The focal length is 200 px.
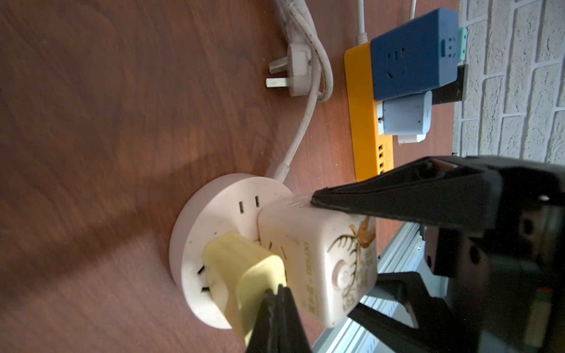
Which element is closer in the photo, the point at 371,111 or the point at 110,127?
the point at 110,127

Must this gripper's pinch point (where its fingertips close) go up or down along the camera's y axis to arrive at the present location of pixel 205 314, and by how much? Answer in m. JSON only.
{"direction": "down", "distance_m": 0.025}

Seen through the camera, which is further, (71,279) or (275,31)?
(275,31)

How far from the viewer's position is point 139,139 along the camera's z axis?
0.111 metres

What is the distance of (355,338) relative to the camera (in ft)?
0.984

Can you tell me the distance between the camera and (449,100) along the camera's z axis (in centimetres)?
30.6

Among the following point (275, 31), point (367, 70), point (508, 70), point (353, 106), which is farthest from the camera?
point (508, 70)

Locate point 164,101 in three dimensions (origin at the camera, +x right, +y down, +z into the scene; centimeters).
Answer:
(-6.8, -4.4, 11.7)

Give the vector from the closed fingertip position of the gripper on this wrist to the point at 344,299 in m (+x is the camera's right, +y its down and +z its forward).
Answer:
(0.035, 0.010, 0.013)

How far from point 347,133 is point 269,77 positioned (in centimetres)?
12.5

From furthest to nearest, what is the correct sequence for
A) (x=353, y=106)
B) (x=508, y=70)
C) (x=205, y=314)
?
(x=508, y=70) → (x=353, y=106) → (x=205, y=314)

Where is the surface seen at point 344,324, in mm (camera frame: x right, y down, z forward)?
(94, 193, 282)

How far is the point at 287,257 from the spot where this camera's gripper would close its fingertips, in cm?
2.0

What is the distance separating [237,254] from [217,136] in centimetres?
8.0

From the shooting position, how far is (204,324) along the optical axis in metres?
0.150

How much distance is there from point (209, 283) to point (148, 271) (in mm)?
42

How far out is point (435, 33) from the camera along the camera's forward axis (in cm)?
16.5

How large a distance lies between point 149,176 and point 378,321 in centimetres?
16.3

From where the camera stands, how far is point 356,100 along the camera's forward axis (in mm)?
230

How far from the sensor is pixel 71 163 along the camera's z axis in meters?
0.096

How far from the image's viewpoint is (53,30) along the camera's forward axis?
0.087m

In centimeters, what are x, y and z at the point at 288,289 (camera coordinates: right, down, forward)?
(0.4, 4.5, 8.7)

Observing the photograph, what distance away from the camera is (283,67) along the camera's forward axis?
0.520 ft

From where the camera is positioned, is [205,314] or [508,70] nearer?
[205,314]

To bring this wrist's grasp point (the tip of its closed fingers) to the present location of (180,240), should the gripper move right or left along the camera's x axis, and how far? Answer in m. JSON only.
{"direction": "left", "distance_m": 0.056}

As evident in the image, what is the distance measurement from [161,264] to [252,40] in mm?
159

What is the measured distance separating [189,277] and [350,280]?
89mm
